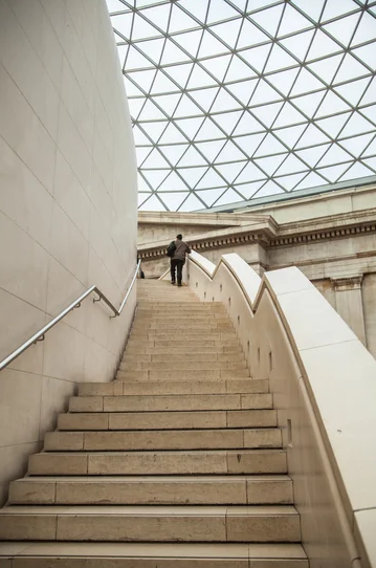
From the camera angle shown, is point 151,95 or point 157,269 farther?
point 151,95

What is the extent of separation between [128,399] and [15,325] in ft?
6.30

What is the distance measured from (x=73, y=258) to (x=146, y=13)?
26.1 m

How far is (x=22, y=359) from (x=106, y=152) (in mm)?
4857

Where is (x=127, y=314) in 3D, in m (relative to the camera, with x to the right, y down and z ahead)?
(-1.38, 0.70, 10.81)

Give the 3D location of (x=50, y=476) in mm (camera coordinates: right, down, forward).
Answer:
(-1428, 2001, 4975)

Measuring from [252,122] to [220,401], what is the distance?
89.4ft

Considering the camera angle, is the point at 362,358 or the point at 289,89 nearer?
the point at 362,358

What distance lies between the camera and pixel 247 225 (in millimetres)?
20845

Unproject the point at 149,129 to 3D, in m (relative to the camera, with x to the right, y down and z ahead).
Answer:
(-2.62, -10.45, 32.22)

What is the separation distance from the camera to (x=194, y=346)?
9444 millimetres

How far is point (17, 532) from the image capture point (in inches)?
163

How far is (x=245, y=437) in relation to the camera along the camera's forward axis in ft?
16.9

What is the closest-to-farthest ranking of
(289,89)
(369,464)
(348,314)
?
(369,464), (348,314), (289,89)

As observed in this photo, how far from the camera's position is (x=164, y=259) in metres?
24.1

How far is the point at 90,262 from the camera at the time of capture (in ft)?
24.9

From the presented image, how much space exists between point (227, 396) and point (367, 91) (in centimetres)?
2588

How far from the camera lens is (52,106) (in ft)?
19.5

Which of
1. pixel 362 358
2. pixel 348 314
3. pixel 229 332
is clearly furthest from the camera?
pixel 348 314

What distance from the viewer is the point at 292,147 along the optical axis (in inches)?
1161

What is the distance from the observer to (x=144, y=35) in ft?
95.0

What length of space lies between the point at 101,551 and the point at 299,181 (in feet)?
90.7

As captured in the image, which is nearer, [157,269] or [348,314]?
[348,314]
